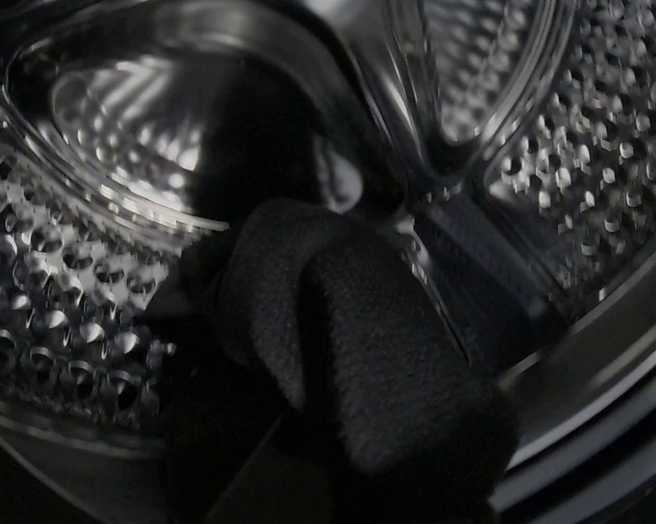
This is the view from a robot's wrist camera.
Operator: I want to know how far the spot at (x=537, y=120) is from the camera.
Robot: 19.1 cm
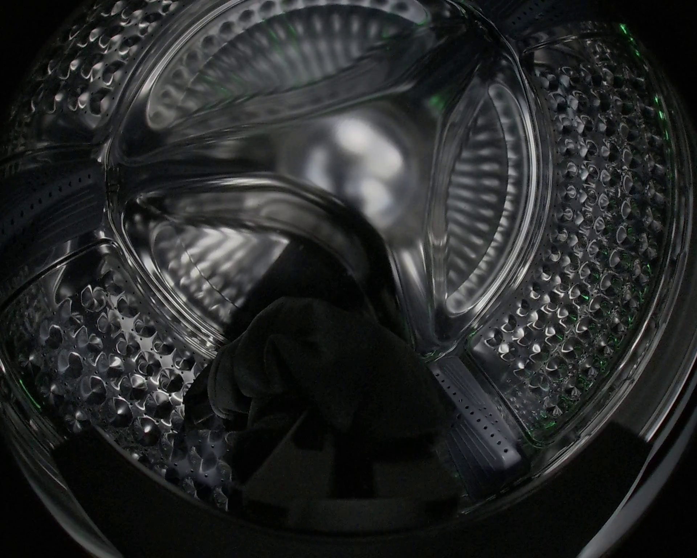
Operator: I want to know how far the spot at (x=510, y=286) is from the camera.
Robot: 20.6 cm
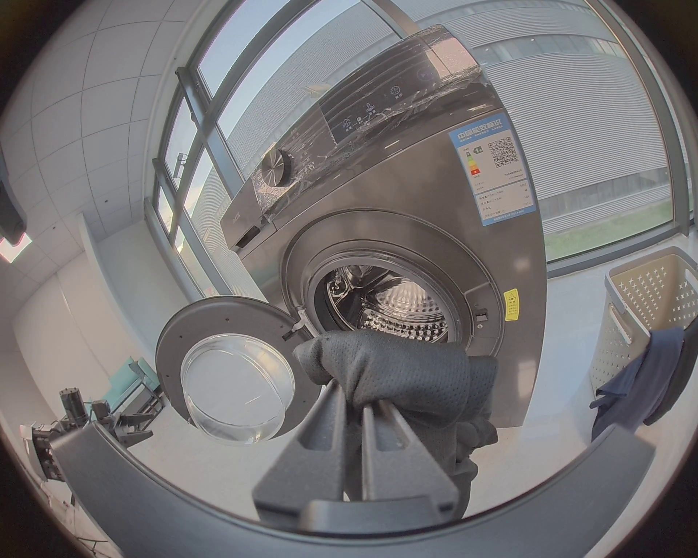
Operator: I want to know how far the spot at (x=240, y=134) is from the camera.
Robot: 114.1 cm
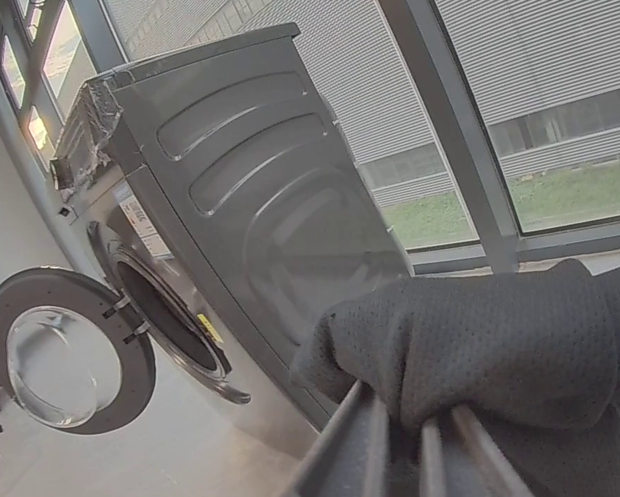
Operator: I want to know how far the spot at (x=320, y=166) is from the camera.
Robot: 64.9 cm
